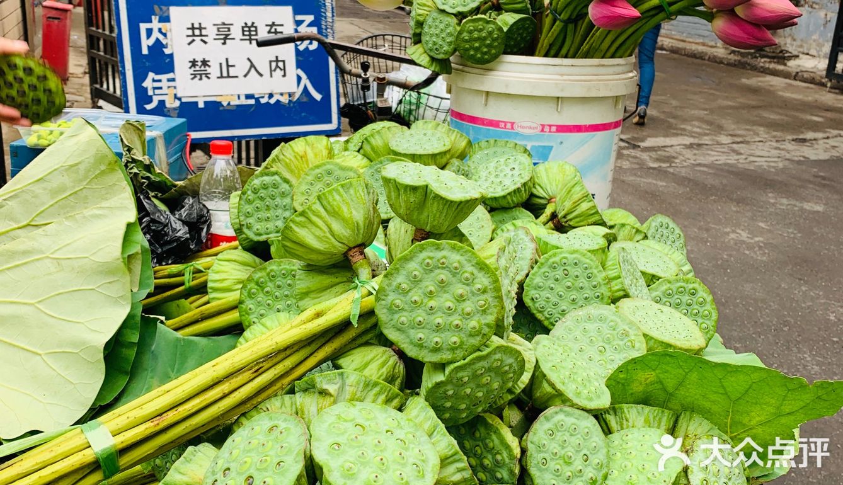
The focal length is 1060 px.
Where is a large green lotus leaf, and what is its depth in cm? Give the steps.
Location: (169, 357)
Edges: (109, 407), (236, 335)
Apparent span = sqrt((236 - 109)**2 + (407 - 335)**2) = 146 px
Physical span ~ 16.0 cm
Distance from the camera = focal length * physical span / apparent span = 1060 * 16.0 / 146 = 116.2 cm
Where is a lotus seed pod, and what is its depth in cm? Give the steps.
Location: (439, 301)
Edges: (378, 318), (500, 284)
Apparent span = sqrt((500 - 378)**2 + (318 - 284)**2) = 127 px
Physical span ~ 12.8 cm
Distance from the camera = focal length * physical span / apparent span = 1060 * 12.8 / 127 = 106.8 cm
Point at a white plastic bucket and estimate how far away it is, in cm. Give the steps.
Location: (548, 109)
Edges: (448, 84), (620, 125)
Apparent span = sqrt((620 - 448)**2 + (125 - 84)**2) = 177 px
Physical span ~ 30.7 cm
Distance from the camera = focal length * physical span / apparent span = 1060 * 30.7 / 177 = 183.9 cm
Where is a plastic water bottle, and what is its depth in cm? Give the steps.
Location: (219, 192)
Edges: (218, 245), (221, 140)
Apparent span = sqrt((221 - 218)**2 + (245 - 140)**2) = 105 px
Physical span ~ 15.5 cm
Distance from the camera = focal length * physical span / apparent span = 1060 * 15.5 / 105 = 156.5 cm
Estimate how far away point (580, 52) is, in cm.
178.7
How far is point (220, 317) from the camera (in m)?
1.274
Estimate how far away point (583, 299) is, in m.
1.267
